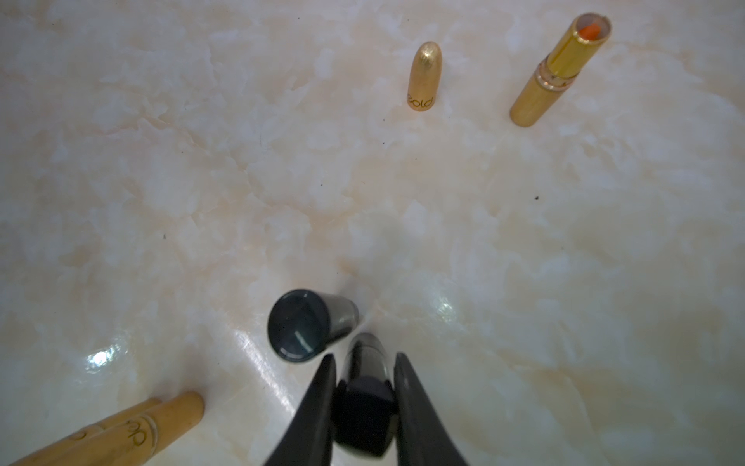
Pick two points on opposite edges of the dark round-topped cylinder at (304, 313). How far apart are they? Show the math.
Real span ≈ 2.0 cm
Opposite edges: (290, 291), (327, 347)
Span in the image = √((327 - 290)² + (347 - 291)²) = 67 px
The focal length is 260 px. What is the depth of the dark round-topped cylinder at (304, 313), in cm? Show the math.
Distance from the camera = focal length · real span / span in the image = 260 · 2.0 / 67 = 7.8 cm
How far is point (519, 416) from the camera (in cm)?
13.3
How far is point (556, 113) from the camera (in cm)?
16.8
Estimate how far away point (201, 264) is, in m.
0.166
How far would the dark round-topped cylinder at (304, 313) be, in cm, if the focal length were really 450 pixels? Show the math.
Distance from the camera = focal length · real span / span in the image = 450 · 2.0 / 67 = 13.4 cm
